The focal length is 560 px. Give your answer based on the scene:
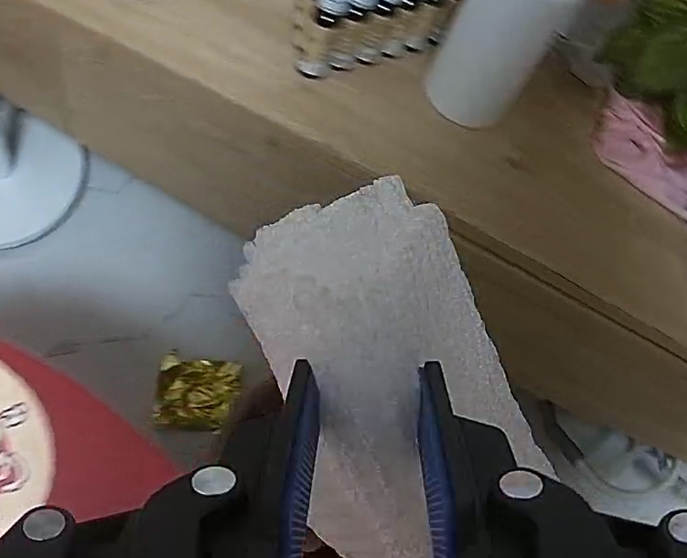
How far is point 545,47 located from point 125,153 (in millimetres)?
533

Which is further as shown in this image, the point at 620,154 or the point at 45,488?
the point at 620,154

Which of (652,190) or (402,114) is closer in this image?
(402,114)

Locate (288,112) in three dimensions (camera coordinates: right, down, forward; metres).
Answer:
(-0.055, -0.162, 0.534)

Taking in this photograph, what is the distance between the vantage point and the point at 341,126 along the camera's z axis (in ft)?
1.778

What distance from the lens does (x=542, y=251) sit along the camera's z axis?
538 millimetres

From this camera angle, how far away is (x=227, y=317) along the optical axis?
89.5cm

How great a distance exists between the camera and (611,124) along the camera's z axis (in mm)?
641

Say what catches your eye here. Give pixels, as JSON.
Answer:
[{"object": "white foam sheet", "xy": [373, 305]}]

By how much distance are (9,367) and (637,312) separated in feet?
1.911

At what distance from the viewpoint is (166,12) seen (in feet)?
1.821

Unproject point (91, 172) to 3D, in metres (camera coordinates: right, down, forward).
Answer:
(-0.461, -0.186, 0.938)

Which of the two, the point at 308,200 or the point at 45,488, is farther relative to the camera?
the point at 308,200

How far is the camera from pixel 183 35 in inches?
21.50

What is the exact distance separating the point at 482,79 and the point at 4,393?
513 mm

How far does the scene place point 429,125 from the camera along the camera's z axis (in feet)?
1.880

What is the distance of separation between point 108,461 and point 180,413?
447 millimetres

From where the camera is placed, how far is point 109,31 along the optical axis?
52.4cm
